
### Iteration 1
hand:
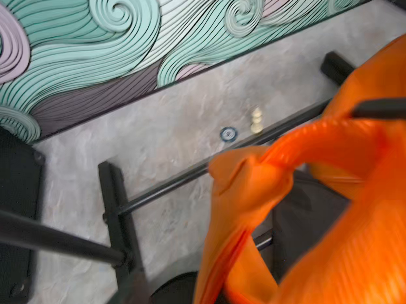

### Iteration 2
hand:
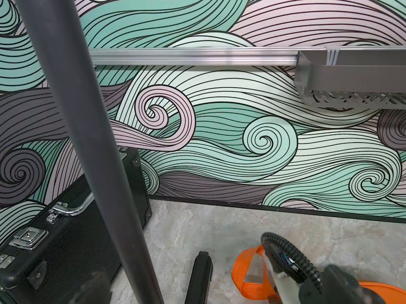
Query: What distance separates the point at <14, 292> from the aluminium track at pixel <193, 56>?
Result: Roughly 44.4 centimeters.
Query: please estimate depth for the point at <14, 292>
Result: The camera is 27.9 centimeters from the point at <14, 292>.
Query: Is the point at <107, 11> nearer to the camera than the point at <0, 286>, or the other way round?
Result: I'd say the point at <0, 286>.
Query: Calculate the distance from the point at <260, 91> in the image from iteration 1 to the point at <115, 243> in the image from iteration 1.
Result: Around 43.5 centimeters.
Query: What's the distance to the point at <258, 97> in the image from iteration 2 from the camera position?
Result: Roughly 50.8 centimeters from the viewpoint.
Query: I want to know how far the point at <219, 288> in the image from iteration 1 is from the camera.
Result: Approximately 7.6 centimeters.
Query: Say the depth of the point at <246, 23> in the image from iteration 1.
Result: It's roughly 59.0 centimeters from the lens.
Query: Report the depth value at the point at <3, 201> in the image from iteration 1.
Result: That's 40.1 centimeters.
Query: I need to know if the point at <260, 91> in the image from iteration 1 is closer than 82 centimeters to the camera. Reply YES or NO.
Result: YES
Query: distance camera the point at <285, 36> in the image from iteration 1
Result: Close to 65.1 centimeters.
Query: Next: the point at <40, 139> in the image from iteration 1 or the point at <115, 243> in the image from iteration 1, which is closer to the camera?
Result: It looks like the point at <115, 243> in the image from iteration 1 is nearer.
